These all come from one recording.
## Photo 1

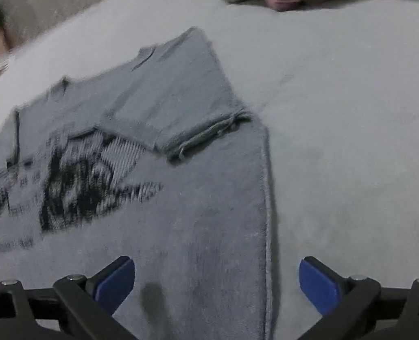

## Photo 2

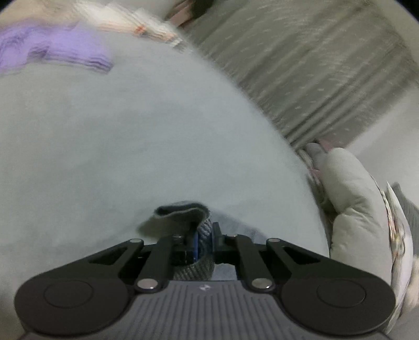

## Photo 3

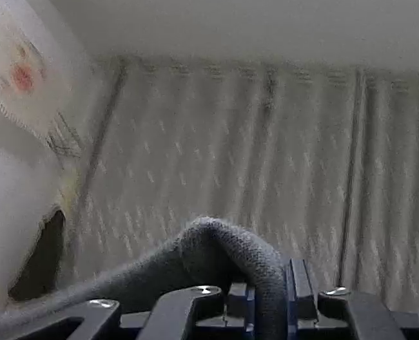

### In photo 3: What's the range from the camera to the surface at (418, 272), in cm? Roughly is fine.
253 cm.

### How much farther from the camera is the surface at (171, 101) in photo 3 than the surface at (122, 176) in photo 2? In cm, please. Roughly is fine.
318 cm.

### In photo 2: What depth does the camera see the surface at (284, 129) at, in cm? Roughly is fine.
200 cm.

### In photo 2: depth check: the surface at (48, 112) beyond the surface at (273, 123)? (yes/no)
No.

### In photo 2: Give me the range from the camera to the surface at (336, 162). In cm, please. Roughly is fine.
80 cm.

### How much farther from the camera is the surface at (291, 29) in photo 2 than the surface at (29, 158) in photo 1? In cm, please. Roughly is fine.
114 cm.

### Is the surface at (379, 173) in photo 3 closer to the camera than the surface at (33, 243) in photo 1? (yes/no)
No.

